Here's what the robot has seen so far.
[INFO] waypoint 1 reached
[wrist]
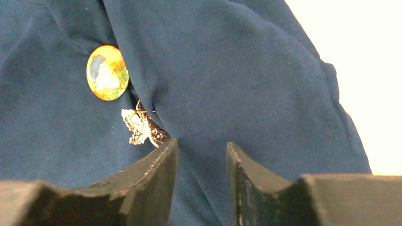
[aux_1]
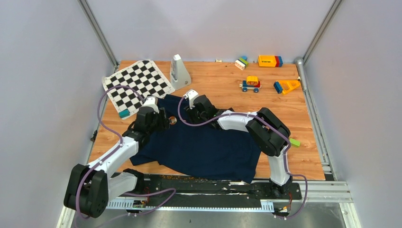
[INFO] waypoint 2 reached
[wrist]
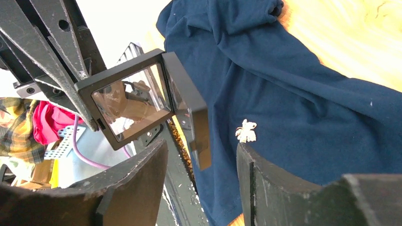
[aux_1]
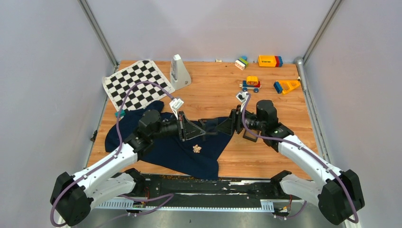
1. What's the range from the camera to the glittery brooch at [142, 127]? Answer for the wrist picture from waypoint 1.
That's 15.2 centimetres.
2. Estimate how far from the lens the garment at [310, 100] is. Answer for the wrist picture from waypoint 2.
The depth is 28.6 centimetres.
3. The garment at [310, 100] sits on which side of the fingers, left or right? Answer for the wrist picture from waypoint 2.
Right.
